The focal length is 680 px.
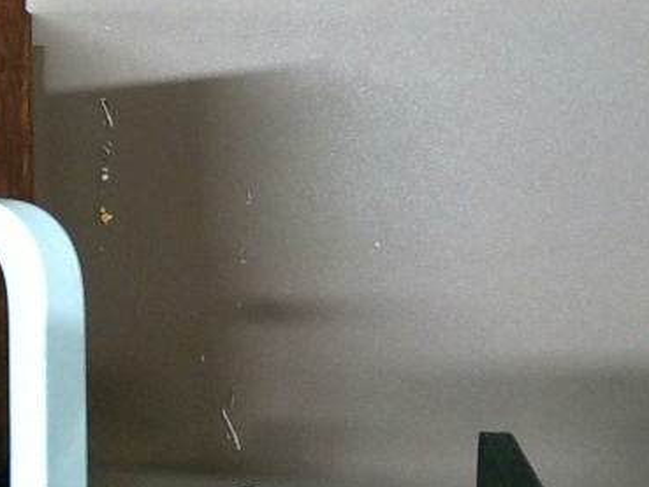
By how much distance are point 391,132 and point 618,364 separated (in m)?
0.118

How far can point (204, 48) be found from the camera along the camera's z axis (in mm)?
281

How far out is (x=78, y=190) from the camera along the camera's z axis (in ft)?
0.978

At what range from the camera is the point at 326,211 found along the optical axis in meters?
0.271

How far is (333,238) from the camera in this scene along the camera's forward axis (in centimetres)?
27.1

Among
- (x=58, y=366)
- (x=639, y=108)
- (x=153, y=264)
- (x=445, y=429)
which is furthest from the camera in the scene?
(x=153, y=264)

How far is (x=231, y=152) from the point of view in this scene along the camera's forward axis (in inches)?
11.02

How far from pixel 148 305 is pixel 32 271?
17.5cm

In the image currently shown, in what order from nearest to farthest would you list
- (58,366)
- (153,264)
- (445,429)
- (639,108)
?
(58,366) → (639,108) → (445,429) → (153,264)

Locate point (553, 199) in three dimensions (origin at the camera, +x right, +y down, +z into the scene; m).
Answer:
(0.084, -0.016, 0.249)

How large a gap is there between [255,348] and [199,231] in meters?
0.054

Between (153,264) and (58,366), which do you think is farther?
(153,264)

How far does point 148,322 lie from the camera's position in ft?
0.956

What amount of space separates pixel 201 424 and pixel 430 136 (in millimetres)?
150

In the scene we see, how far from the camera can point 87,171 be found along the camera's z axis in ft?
0.974

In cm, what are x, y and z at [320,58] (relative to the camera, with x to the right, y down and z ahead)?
(-0.1, -7.4, 26.9)

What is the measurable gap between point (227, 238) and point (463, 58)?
11.8cm

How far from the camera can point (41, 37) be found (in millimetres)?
300

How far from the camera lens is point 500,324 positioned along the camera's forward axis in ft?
0.838

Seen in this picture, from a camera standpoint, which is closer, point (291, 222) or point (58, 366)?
point (58, 366)

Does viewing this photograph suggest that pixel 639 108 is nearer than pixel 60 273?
No

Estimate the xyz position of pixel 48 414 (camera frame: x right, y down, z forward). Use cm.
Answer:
(-4.8, 2.9, 12.0)

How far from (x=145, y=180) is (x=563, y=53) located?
176 mm
